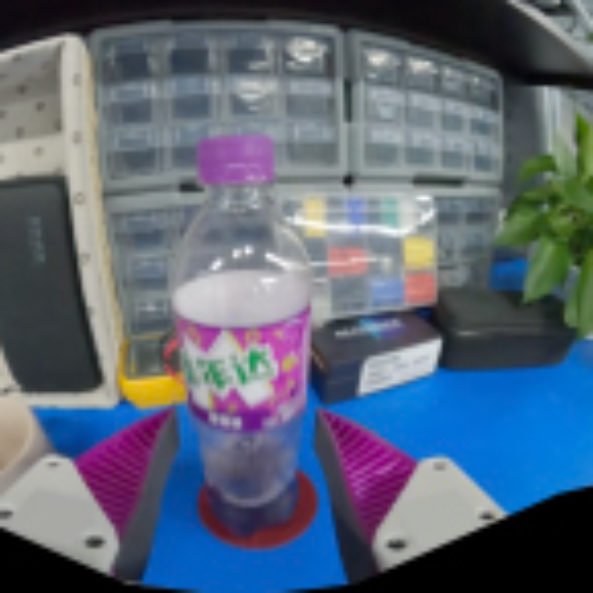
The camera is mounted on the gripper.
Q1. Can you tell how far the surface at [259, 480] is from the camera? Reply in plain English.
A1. The surface at [259, 480] sits 6.7 inches from the camera.

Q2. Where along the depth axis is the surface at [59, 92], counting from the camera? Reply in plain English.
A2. The surface at [59, 92] is at a depth of 9.7 inches.

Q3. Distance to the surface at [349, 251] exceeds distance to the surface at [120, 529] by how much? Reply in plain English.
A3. The depth gap between the surface at [120, 529] and the farther surface at [349, 251] is 12.1 inches.

